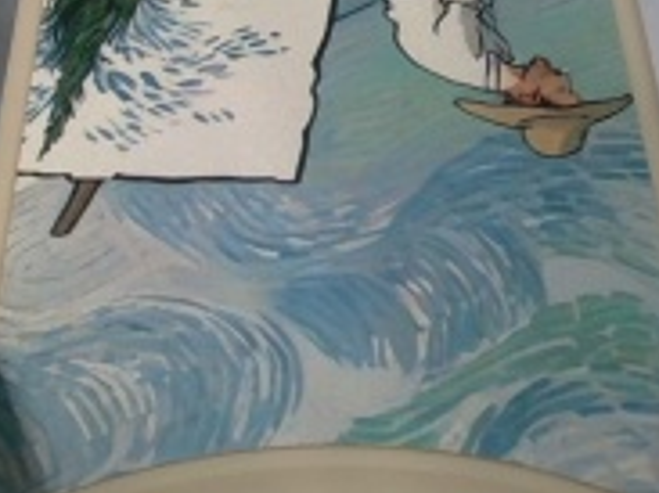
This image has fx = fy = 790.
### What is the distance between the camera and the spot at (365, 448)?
About 6.8 centimeters from the camera.

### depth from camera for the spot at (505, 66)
Its depth is about 8.5 centimeters.

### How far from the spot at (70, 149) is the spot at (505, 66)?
About 4.6 centimeters, straight-line.

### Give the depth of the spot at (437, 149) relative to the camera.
Around 8.0 centimeters.

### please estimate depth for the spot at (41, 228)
Close to 7.4 centimeters.

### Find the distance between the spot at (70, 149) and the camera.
Looks like 7.9 centimeters.

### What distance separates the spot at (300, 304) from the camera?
It's 7.3 centimeters away.

